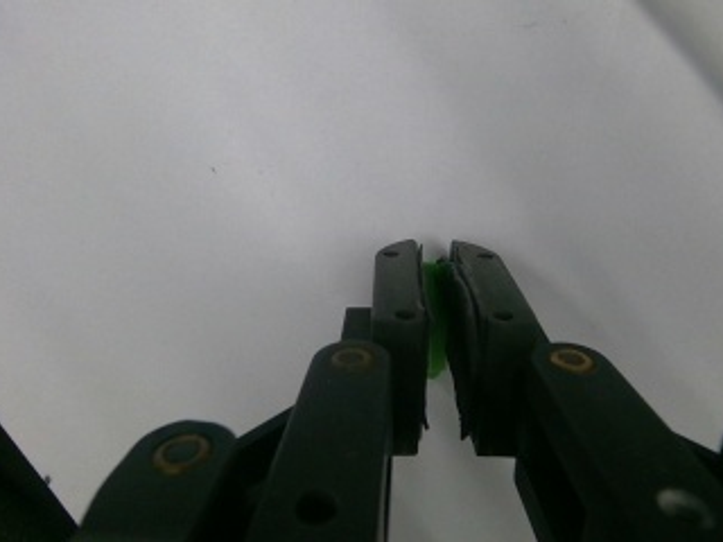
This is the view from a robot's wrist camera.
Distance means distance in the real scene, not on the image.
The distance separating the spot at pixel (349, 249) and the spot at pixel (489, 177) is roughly 3.5 cm.
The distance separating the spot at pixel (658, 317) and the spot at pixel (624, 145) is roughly 3.8 cm.
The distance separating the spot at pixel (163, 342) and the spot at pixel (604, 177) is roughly 10.8 cm.
